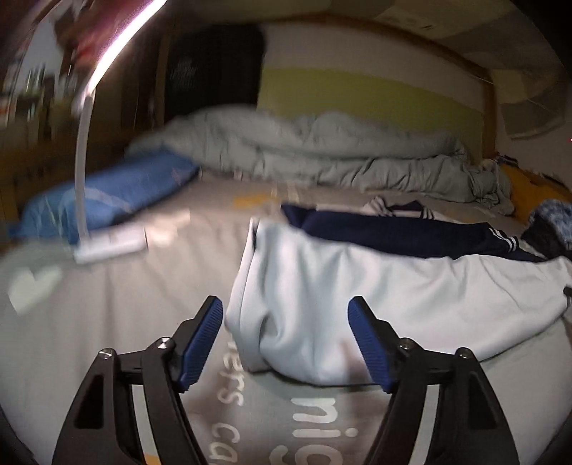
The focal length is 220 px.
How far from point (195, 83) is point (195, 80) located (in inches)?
0.65

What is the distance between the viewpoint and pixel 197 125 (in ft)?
2.341

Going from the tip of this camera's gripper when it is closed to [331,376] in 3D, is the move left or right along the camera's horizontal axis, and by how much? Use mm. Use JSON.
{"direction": "right", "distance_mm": 30}

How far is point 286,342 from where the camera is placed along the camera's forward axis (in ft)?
0.411

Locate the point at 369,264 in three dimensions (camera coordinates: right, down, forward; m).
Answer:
(0.088, 0.024, 0.217)

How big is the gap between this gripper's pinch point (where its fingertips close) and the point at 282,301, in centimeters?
1.9

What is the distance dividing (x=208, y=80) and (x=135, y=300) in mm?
1096

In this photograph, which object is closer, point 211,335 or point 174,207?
point 211,335

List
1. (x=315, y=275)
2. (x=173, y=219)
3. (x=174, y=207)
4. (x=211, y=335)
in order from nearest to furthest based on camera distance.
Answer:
(x=211, y=335)
(x=315, y=275)
(x=173, y=219)
(x=174, y=207)

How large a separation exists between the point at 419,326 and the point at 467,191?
870 mm

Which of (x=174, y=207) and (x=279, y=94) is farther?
(x=279, y=94)

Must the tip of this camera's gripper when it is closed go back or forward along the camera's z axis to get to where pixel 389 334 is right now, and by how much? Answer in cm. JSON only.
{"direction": "back", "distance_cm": 5.3}

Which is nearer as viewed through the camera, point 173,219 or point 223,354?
point 223,354

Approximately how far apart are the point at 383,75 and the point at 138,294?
133.2 centimetres

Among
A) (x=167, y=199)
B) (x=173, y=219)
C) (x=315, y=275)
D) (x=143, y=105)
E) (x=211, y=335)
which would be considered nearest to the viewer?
(x=211, y=335)

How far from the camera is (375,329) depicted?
0.081 meters

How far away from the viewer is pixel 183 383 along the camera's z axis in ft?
0.190

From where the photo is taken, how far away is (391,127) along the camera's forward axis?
2.471 ft

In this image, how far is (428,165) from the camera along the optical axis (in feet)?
2.279

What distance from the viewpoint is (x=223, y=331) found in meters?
0.171

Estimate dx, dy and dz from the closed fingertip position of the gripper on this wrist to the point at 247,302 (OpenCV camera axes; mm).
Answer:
(-24, 3, 2)

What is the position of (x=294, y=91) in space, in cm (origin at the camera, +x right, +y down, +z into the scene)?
(4.3, -75.5, 92.1)

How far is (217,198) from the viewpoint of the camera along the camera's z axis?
559mm

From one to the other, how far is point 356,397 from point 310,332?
0.061m

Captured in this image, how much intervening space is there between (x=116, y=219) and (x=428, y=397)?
505 mm

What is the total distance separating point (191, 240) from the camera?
31.8 centimetres

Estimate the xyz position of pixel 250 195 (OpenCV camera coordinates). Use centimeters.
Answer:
(-9.6, -12.6, 58.6)
